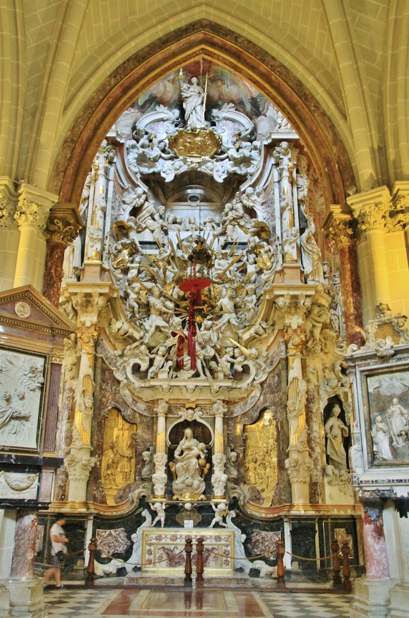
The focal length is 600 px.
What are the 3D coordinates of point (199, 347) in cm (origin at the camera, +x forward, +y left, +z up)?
(1359, 12, -88)

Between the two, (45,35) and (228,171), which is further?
(228,171)

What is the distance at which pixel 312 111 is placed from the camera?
9695 millimetres

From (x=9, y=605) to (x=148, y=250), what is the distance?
9.95 metres

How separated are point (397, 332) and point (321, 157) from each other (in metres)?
3.53

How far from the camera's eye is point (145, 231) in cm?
1524

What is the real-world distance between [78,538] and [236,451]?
3.80 m

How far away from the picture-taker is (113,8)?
31.9 feet

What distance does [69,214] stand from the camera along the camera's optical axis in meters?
8.75

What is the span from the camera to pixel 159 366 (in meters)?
13.3

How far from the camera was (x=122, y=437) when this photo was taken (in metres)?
13.1

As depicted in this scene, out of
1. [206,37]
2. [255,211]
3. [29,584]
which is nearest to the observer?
[29,584]

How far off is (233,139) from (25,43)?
7906 millimetres

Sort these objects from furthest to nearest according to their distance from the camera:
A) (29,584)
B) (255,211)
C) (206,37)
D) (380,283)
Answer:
(255,211) → (206,37) → (380,283) → (29,584)

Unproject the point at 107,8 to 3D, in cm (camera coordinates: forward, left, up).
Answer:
(966, 155, 484)

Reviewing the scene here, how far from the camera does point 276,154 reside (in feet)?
46.6

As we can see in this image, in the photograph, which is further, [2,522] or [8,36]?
[8,36]

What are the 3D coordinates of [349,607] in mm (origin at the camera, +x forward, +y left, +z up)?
(7672, -1853, -3817)

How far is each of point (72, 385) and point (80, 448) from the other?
4.63 ft

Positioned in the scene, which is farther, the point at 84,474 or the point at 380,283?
the point at 84,474

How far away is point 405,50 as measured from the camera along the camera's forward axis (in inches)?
338

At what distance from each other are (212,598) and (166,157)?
10.8 meters

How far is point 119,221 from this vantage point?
14445mm
